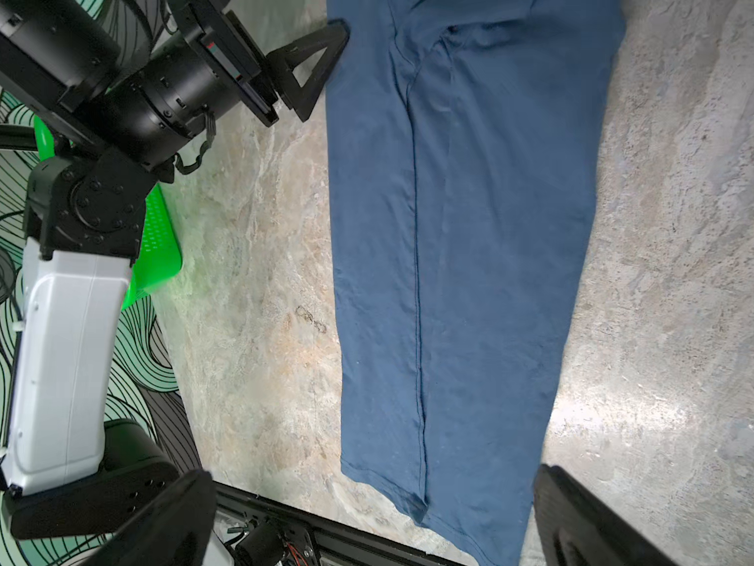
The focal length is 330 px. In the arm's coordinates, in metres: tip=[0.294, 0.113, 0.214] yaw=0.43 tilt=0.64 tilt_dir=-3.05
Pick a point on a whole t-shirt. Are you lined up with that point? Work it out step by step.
Whole t-shirt: pixel (459, 258)
Where the gripper would land, going straight down: (524, 305)
Offset right in the image ≈ -0.053 m
Offset up in the image ≈ 0.029 m
Image right, in the arm's axes = (cos(yaw), sin(yaw)) = (cos(0.43), sin(0.43)) = (0.909, 0.417)
Image up, in the arm's axes = (-sin(yaw), cos(yaw)) = (-0.417, 0.909)
Move = offset right * image right + offset up * image up = -0.053 * (0.909, 0.417) + 0.029 * (-0.417, 0.909) = (-0.060, 0.004) m
Goal = tip + move = (0.294, 0.113) + (-0.060, 0.004) = (0.234, 0.117) m
Distance to move = sqrt((-0.060)^2 + 0.004^2) = 0.060 m
Lined up (within 0.02 m)? 0.060 >= 0.02, so no
